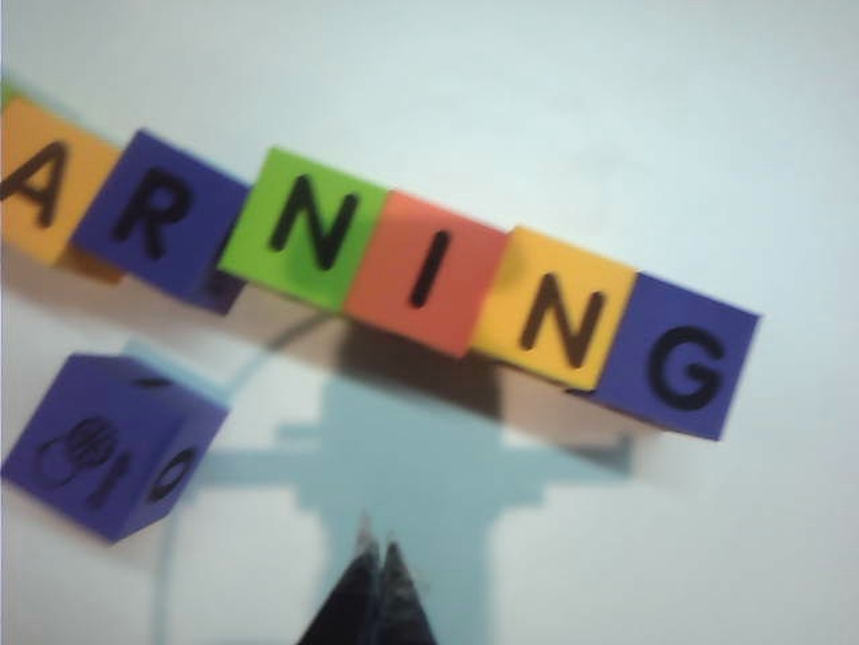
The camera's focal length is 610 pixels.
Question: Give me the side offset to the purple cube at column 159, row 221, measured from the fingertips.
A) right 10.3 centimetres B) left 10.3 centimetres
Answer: B

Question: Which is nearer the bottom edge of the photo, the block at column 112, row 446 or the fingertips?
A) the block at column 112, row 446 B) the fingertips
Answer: B

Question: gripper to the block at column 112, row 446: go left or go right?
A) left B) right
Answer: A

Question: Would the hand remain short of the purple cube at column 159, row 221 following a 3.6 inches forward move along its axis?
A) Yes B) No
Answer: A

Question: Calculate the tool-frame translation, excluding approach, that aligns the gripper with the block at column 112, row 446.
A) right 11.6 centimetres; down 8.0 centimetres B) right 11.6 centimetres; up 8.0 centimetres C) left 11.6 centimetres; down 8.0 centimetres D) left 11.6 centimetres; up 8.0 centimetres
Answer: C

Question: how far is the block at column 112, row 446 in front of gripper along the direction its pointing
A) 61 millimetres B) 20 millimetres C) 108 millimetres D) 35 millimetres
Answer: C

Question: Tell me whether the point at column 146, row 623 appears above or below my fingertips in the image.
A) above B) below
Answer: B

